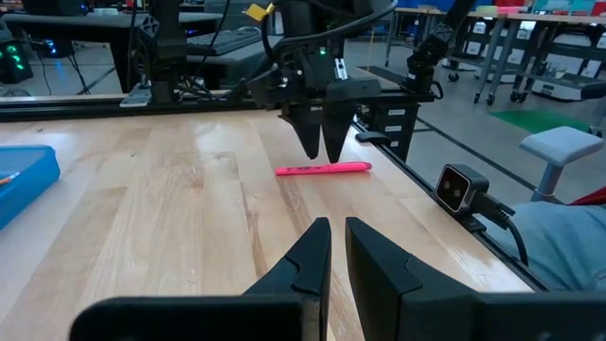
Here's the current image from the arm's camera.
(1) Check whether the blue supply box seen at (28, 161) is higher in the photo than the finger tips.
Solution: Yes.
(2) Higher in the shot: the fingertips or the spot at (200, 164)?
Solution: The spot at (200, 164).
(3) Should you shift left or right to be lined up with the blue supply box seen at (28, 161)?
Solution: Left.
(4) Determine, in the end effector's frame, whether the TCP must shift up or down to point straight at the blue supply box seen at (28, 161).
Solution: Down.
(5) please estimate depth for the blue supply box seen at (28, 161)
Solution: 379 mm.
